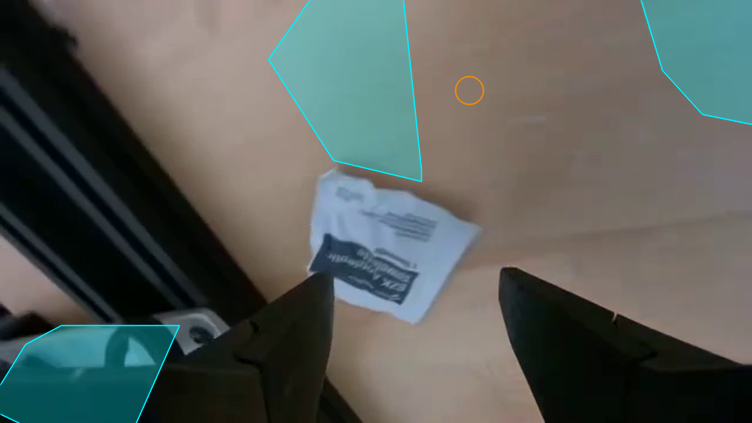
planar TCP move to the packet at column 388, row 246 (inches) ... 0.3 to the left and 0.1 up
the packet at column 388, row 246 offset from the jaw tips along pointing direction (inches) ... 0.8
